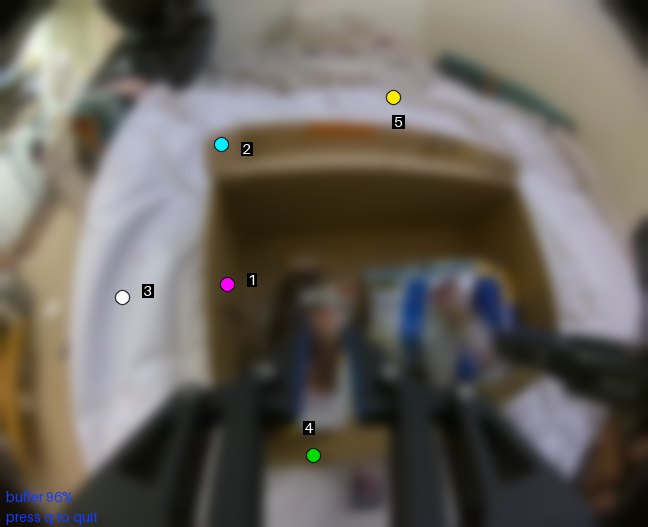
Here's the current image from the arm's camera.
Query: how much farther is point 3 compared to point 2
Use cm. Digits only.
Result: 5.1
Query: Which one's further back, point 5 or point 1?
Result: point 5
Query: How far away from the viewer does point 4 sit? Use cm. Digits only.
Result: 11.0
